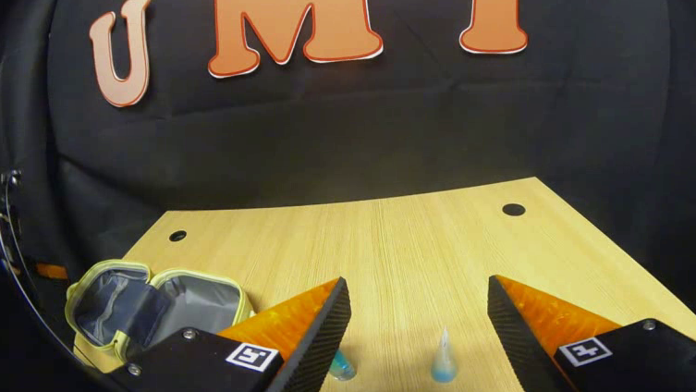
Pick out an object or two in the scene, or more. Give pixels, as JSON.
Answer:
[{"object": "teal tube", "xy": [342, 364]}, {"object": "small clear-blue bottle", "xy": [444, 364]}, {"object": "open suitcase", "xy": [150, 301]}]

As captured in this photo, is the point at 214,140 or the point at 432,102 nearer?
the point at 432,102

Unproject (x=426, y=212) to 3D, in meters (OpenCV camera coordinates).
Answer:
(0.175, 0.044, 0.654)

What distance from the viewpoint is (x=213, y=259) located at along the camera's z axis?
1.979 ft

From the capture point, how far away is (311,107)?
0.581 meters

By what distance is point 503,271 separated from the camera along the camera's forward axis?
0.448m

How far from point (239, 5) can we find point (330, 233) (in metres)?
0.567

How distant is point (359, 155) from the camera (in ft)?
2.136

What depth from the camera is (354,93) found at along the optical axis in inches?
21.95

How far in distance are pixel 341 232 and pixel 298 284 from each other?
0.174 meters

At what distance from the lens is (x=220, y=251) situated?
24.65 inches

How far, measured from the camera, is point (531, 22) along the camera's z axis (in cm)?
42.4

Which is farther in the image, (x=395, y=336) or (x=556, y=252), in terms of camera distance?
(x=556, y=252)

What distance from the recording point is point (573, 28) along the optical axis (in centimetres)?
41.1

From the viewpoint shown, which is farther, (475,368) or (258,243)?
(258,243)

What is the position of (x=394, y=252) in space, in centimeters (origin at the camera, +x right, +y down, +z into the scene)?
(8.4, 12.4, 55.5)

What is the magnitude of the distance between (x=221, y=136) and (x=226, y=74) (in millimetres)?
163

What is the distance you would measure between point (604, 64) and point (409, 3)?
516 millimetres
